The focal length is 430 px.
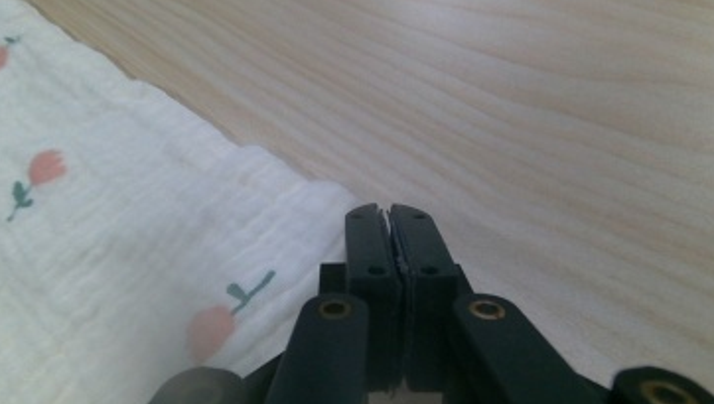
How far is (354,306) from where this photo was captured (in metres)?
0.071

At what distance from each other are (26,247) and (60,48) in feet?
0.358

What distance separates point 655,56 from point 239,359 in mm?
144

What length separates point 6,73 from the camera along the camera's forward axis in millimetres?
195

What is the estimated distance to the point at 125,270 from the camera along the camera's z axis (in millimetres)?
127

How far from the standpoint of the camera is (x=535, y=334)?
6.5 centimetres

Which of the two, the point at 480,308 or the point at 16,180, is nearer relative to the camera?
the point at 480,308

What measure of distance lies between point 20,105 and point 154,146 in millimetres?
81

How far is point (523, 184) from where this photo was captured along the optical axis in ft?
0.385

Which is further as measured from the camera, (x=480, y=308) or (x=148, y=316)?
(x=148, y=316)

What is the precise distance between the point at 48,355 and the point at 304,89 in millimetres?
114

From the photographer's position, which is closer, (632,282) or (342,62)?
(632,282)

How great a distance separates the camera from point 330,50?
0.160 meters

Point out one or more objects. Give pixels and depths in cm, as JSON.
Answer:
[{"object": "cloth", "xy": [77, 274], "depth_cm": 12.9}]

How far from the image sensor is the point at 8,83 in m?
0.191

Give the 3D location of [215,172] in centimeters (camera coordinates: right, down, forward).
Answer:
(-4.7, -1.0, 14.0)

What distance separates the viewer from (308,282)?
0.349 feet

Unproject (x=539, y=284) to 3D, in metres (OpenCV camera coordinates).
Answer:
(0.044, 0.020, 0.103)
